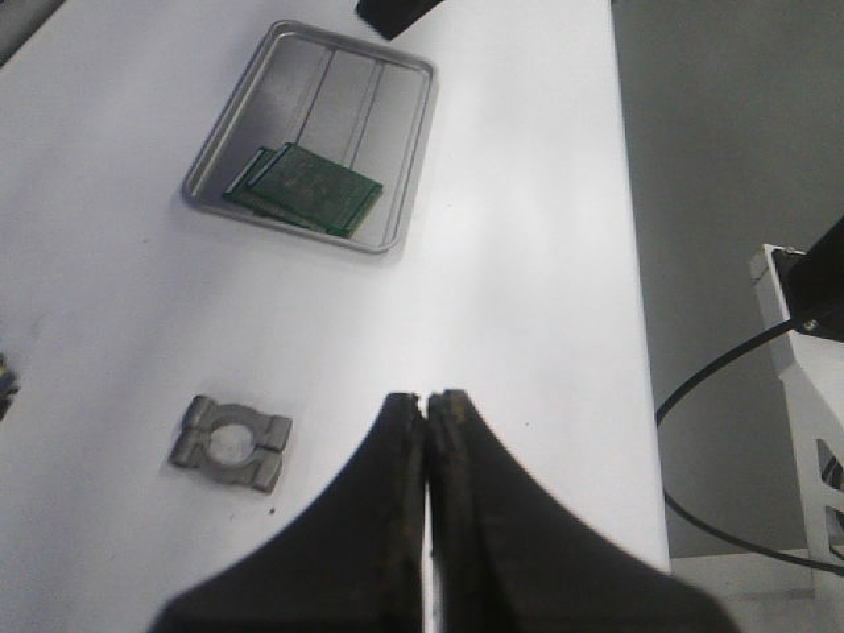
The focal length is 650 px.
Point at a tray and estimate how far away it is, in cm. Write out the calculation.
Pixel: (344, 98)
Endpoints: (224, 109), (420, 163)
Size in the image = sqrt((420 - 224)^2 + (163 - 109)^2) = 203 px
Physical size ≈ 14.8 cm
Depth = focal length * physical size / size in the image = 650 * 14.8 / 203 = 47.4 cm
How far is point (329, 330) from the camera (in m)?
0.391
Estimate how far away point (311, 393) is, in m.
0.362
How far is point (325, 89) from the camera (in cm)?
52.4
